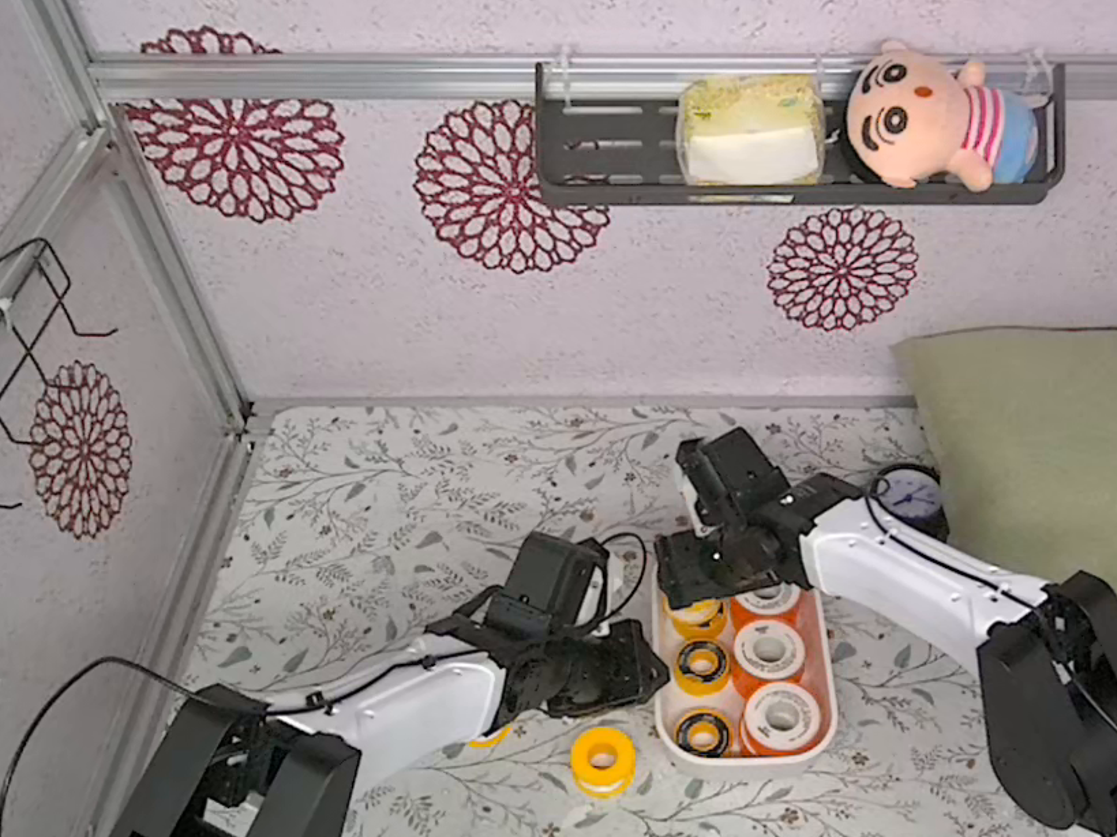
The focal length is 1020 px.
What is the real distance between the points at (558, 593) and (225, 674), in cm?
44.8
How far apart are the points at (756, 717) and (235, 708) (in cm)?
52.1
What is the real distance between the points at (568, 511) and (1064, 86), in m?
0.648
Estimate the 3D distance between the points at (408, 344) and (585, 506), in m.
0.302
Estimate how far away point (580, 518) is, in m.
1.135
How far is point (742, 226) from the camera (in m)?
1.108
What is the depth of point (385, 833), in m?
0.901
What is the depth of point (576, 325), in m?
1.196
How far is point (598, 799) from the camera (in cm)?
91.8
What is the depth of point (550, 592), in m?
0.744
